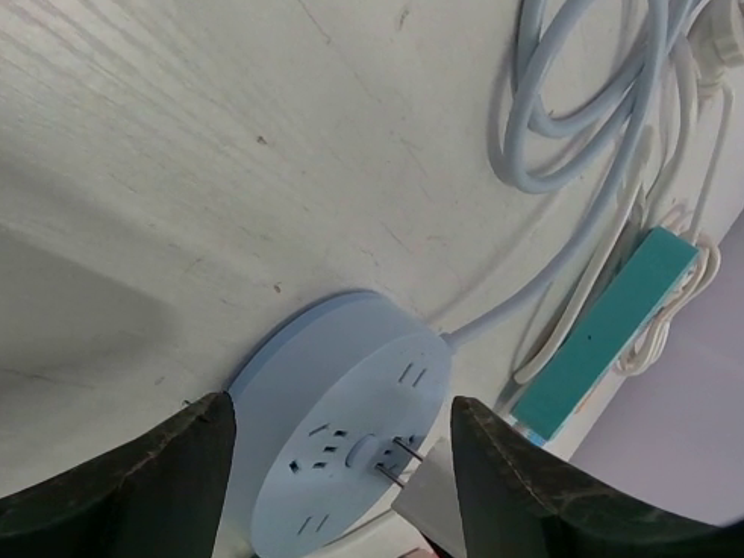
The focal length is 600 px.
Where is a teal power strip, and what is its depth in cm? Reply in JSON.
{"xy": [626, 305], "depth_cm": 38.4}
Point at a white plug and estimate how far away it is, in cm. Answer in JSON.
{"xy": [734, 25], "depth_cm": 26.3}
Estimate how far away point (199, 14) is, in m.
0.116
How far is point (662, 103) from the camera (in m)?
0.338
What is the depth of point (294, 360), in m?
0.183
